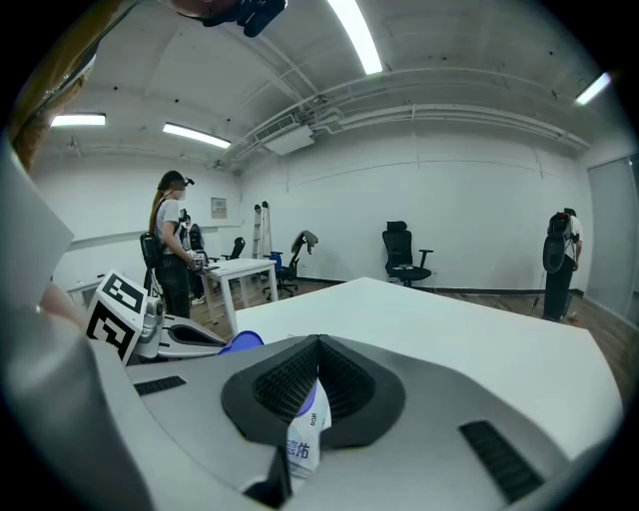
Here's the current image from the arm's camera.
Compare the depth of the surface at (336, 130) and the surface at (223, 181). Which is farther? The surface at (223, 181).
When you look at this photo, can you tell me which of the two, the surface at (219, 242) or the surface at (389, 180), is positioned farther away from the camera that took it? The surface at (219, 242).
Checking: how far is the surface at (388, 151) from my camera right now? 7ft.
